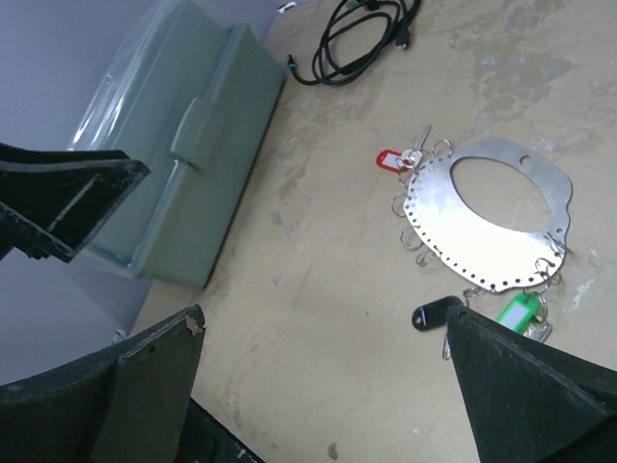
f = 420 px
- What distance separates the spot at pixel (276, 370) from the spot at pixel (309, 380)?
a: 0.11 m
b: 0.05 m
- b
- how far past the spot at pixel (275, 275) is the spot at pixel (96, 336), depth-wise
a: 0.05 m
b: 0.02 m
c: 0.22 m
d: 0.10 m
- c
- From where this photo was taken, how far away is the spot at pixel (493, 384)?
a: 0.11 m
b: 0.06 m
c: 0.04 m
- a
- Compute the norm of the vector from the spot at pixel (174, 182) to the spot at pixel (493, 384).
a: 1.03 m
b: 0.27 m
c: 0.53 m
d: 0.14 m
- c
